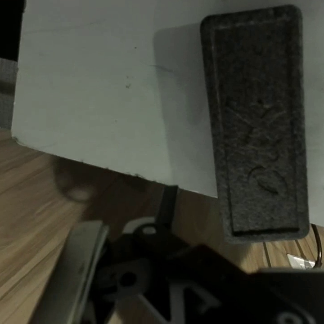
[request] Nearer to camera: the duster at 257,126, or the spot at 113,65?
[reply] the duster at 257,126
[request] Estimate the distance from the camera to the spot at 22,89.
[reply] approximately 22.9 cm
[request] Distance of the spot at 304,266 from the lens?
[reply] approximately 73.4 cm
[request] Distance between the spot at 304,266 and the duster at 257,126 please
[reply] approximately 67.8 cm
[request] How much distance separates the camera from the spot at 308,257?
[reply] approximately 77.4 cm
